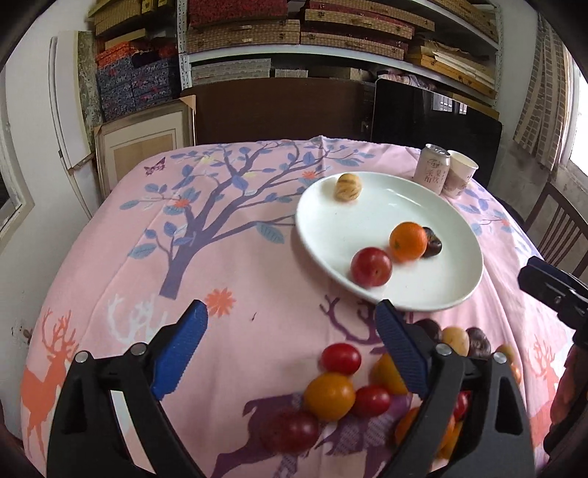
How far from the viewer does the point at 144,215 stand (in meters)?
0.30

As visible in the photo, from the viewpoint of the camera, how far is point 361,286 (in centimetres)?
20.9

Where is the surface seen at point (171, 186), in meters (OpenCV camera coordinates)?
(-0.223, -0.105, 0.374)

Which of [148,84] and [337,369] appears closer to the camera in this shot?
[337,369]

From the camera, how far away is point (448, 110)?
816mm

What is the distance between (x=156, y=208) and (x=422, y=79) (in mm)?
1456

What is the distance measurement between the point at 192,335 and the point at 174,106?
1.13 m

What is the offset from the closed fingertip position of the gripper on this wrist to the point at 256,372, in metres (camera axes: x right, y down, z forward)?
(-0.028, 0.072, 0.032)

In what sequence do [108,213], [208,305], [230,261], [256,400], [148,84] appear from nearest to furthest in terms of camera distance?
1. [256,400]
2. [208,305]
3. [230,261]
4. [108,213]
5. [148,84]

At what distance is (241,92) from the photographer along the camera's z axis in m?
0.87

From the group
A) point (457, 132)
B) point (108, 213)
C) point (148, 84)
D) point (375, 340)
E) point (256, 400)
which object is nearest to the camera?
point (256, 400)

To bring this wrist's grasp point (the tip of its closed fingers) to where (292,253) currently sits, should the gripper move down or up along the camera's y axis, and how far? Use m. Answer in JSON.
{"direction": "up", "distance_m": 0.023}

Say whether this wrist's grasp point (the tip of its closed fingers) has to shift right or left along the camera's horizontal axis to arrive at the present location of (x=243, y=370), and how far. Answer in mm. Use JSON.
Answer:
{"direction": "left", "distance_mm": 39}

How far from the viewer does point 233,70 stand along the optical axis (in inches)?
32.68

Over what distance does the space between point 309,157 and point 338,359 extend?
15.32 inches

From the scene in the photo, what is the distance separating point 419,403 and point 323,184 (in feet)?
0.97

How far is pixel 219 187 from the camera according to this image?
0.36 meters

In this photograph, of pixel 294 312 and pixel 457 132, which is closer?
pixel 294 312

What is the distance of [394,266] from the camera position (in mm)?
241

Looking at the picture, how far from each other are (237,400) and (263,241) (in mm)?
179

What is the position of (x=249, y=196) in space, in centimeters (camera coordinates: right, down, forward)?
(-6.4, -7.1, 34.3)

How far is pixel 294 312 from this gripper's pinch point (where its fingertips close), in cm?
8.1

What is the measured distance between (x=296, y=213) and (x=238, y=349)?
0.16 meters

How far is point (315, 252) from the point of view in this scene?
215 millimetres

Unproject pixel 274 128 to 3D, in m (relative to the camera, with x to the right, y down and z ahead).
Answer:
(-0.077, -0.547, 0.993)

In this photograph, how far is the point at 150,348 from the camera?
2.66 inches

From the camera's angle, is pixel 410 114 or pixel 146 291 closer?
pixel 146 291
